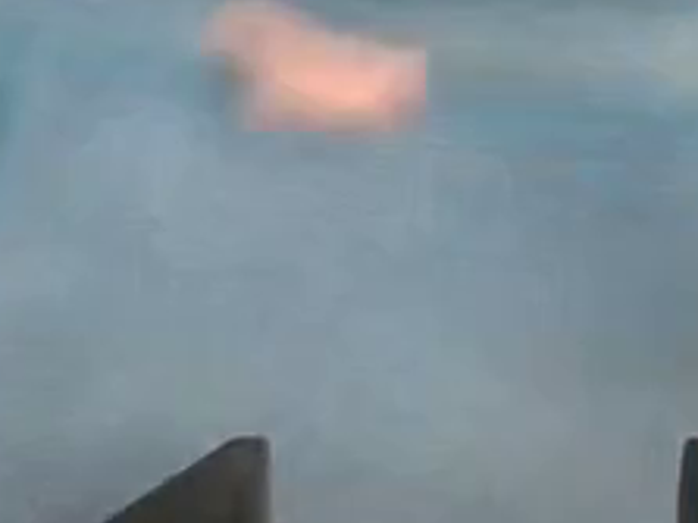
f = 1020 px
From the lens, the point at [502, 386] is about 0.169 metres away.
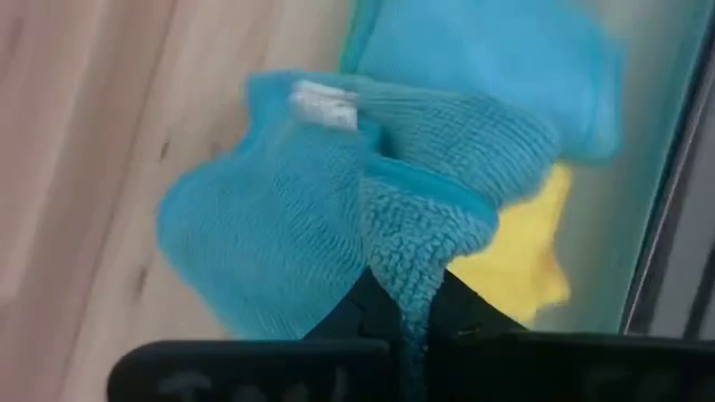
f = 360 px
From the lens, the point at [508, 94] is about 0.194 metres away.
